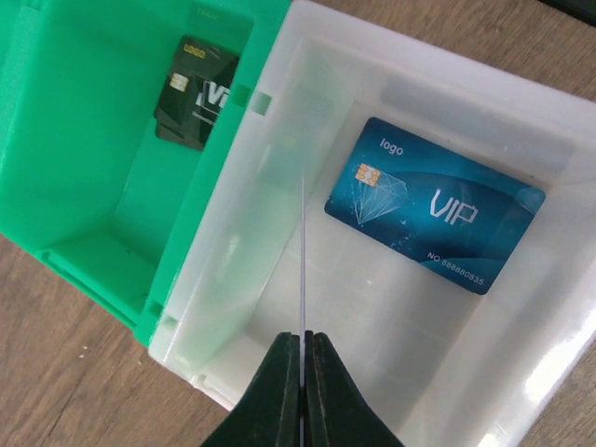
With col = int(2 * x / width), which index would the blue credit card at (x=453, y=214) get, column 0 or column 1?
(A) column 0 (B) column 1
B
After turning this image 90 degrees to the right, is the white bin at (x=458, y=368) in the top or bottom half?
(A) bottom (B) top
A
Which half of the photo should I crop off to keep the part of the white bin at (x=458, y=368), left or right?
(A) right (B) left
B
